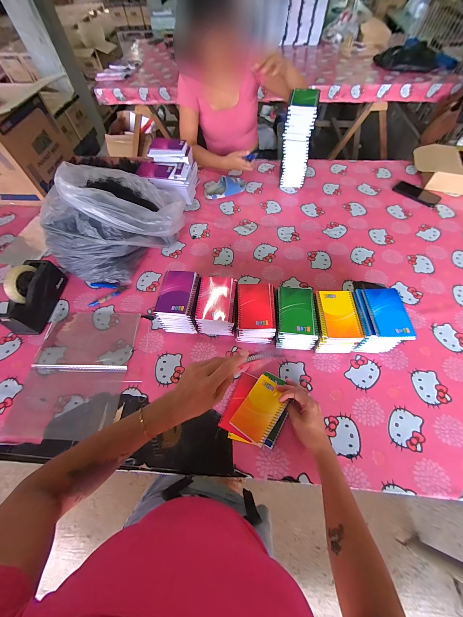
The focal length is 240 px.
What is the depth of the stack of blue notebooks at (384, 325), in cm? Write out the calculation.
Endpoints: (384, 288), (384, 352)
Physical size ≈ 16.4 cm
Size in the image = 352 − 288 = 64 px
Distance from the camera = focal length × physical size / size in the image = 240 × 16.4 / 64 = 61.5 cm
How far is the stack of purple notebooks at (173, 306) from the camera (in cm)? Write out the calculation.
Endpoints: (176, 271), (176, 333)
Physical size ≈ 16.9 cm
Size in the image = 333 − 271 = 62 px
Distance from the camera = focal length × physical size / size in the image = 240 × 16.9 / 62 = 65.4 cm
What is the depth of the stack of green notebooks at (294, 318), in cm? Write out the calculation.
Endpoints: (297, 288), (297, 350)
Physical size ≈ 16.1 cm
Size in the image = 350 − 288 = 62 px
Distance from the camera = focal length × physical size / size in the image = 240 × 16.1 / 62 = 62.3 cm
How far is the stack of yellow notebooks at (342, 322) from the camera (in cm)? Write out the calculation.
Endpoints: (339, 290), (339, 353)
Physical size ≈ 16.1 cm
Size in the image = 353 − 290 = 63 px
Distance from the camera = focal length × physical size / size in the image = 240 × 16.1 / 63 = 61.3 cm
